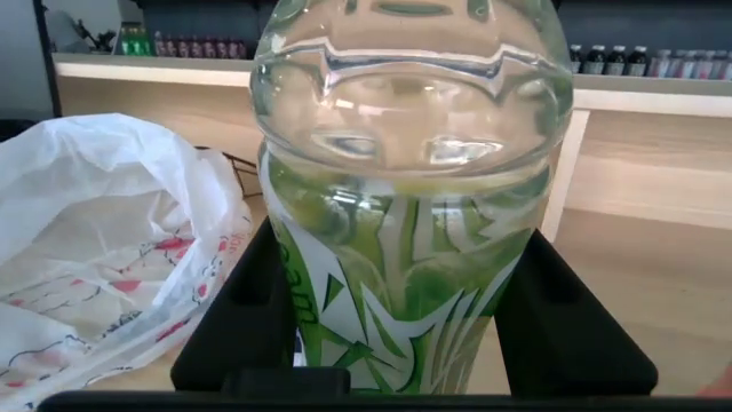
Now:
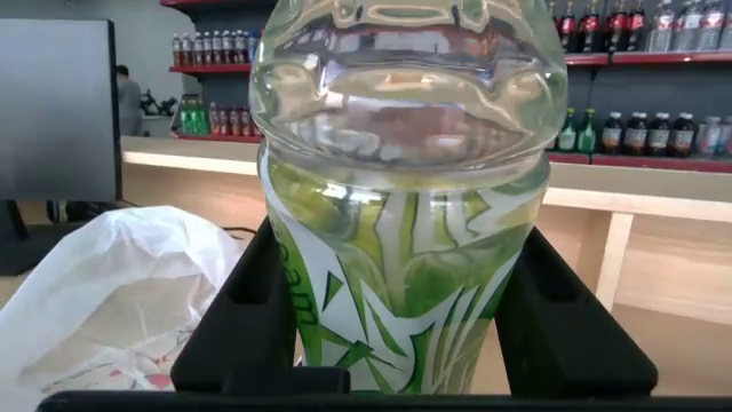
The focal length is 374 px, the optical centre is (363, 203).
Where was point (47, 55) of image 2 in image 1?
out of view
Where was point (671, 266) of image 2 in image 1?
[617, 167]
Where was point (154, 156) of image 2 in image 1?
[95, 68]
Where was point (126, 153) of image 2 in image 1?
[60, 66]
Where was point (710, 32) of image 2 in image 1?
out of view
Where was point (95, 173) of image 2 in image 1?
[26, 89]
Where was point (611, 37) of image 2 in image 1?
out of view
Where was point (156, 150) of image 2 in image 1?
[95, 62]
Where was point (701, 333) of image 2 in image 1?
[637, 226]
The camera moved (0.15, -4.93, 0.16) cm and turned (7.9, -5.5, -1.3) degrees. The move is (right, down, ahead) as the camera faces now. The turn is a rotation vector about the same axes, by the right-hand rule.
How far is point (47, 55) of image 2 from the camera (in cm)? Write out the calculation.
Same point in image 1: out of view, so can't triangulate
Estimated depth ≈ 60.1 cm
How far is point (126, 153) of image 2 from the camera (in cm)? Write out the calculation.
Same point in image 1: (60, 66)
Lens distortion: small
Corrected for the turn = (60, 66) rotated by (-7.9, 5.5, 1.3) degrees = (128, 123)
Shift in y = 123 - 153 = -30 px
Pixels from centre = 123 - 203 = -80 px
Depth = (focal length × move down - pixels from centre × move ahead) / shift = (374 × (-4.93) - (-80) × 0.16) / (-30) = (-1843.82 - (-12.8)) / (-30) = -1831.02 / (-30) = 61.0 cm
